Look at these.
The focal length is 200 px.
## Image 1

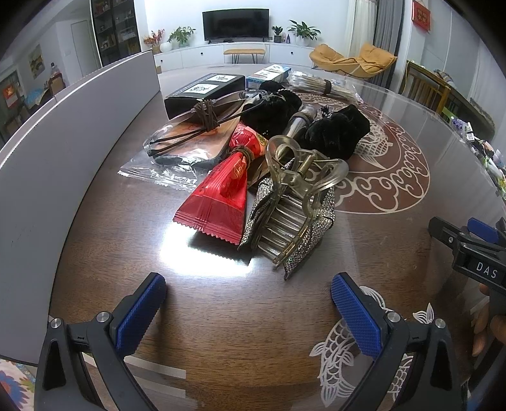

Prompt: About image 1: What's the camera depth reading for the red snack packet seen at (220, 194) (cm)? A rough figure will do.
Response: 14 cm

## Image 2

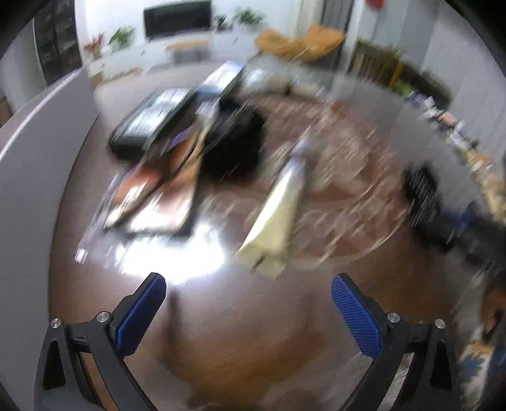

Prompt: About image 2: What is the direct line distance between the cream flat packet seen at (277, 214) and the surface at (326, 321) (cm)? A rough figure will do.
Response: 10 cm

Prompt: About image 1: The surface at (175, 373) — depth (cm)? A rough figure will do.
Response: 9 cm

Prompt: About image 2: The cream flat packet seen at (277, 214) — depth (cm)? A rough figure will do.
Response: 17 cm

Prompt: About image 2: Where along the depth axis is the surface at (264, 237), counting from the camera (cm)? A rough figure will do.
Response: 16 cm

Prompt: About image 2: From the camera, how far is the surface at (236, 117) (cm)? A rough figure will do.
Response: 20 cm

